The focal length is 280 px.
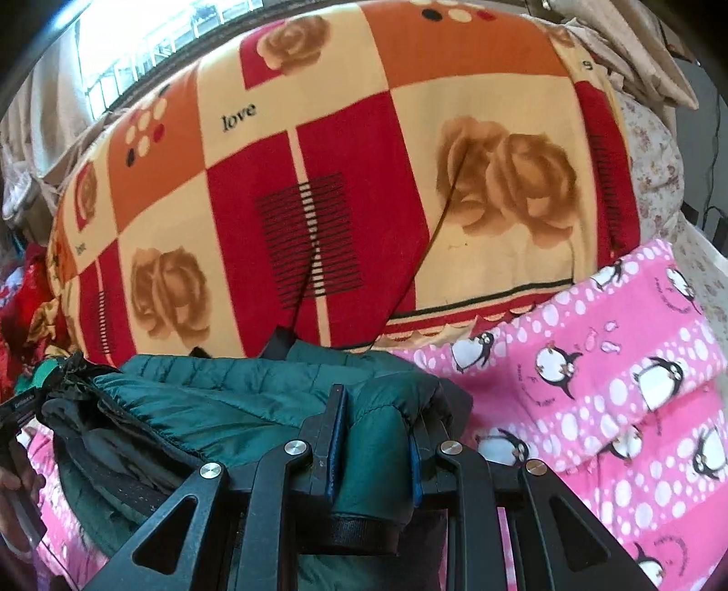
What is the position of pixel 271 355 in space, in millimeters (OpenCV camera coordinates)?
(-105, 37, 298)

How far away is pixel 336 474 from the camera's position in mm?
74

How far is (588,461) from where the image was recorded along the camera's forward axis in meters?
0.180

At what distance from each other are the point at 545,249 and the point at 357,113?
26.9 centimetres

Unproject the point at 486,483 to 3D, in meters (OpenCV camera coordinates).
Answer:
(0.031, 0.043, 0.060)

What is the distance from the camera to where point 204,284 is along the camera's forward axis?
1.113 ft

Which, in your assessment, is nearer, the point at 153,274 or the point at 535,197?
the point at 535,197

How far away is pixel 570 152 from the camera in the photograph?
0.226 m

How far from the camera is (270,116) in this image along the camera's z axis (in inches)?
10.44

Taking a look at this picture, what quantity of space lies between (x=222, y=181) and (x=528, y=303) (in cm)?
40.1

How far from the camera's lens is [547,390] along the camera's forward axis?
0.751 feet

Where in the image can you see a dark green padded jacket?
(236, 400)

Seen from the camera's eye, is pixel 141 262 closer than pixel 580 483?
No

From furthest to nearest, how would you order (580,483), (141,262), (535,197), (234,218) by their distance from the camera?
(141,262)
(234,218)
(535,197)
(580,483)

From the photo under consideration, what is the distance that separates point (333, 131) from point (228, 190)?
0.151 meters

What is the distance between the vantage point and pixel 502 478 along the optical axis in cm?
6.6

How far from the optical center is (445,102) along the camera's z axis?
9.57 inches

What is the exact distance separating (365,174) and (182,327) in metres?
0.336
